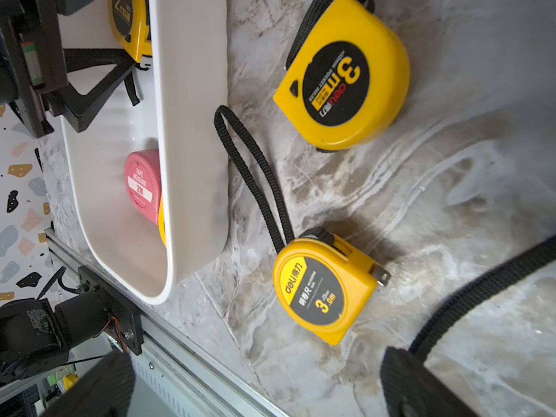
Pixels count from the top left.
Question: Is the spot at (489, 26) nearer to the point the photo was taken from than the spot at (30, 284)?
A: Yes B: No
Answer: A

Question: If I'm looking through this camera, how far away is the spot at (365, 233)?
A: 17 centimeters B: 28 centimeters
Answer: A

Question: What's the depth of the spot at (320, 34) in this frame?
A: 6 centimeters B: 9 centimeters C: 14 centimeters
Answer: C

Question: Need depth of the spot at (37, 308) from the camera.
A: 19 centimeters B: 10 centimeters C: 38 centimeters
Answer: C

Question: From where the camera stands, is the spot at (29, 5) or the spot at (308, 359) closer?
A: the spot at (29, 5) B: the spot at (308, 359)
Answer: A

